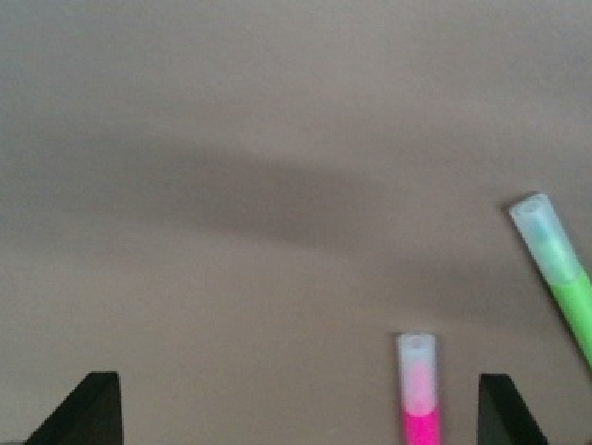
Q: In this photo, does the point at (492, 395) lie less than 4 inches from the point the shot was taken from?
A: no
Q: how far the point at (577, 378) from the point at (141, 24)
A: about 9.5 inches
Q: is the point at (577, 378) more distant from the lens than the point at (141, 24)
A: yes
